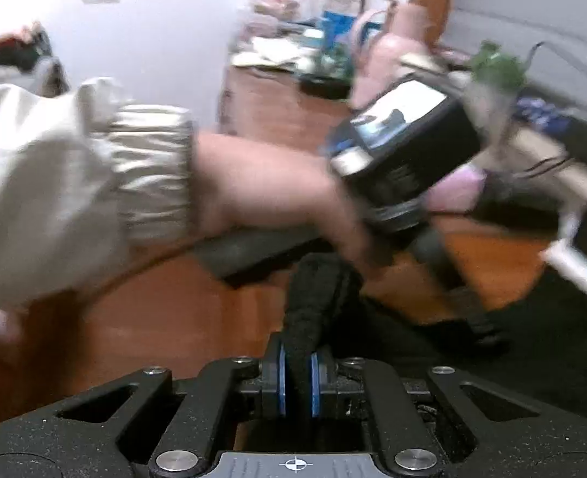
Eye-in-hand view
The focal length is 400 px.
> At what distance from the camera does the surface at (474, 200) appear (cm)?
It's about 45.1cm away.
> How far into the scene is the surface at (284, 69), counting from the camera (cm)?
Estimated at 97.1cm.
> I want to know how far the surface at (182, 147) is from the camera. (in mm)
It's 208mm away.
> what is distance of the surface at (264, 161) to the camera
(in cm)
Approximately 22.6cm.
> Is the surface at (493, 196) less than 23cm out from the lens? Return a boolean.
False
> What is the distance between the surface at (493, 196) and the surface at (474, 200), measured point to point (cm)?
They're about 2.6cm apart.
